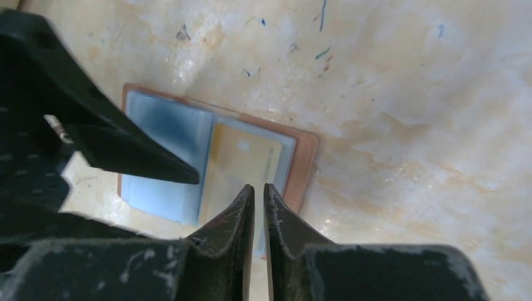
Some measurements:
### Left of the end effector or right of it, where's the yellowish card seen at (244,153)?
left

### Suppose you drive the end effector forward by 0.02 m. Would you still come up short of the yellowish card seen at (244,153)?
yes

